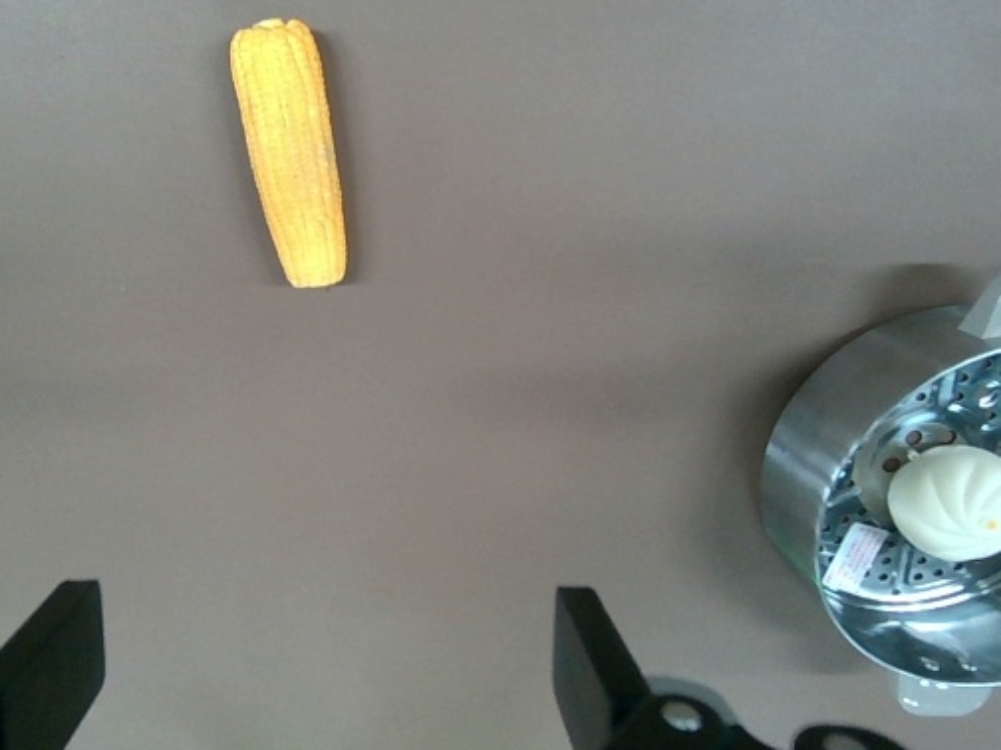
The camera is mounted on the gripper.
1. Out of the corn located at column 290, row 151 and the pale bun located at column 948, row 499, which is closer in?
the corn
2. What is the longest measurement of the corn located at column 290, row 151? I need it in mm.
152 millimeters
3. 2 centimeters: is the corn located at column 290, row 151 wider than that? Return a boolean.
true
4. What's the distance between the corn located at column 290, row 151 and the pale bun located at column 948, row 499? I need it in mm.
480 millimeters
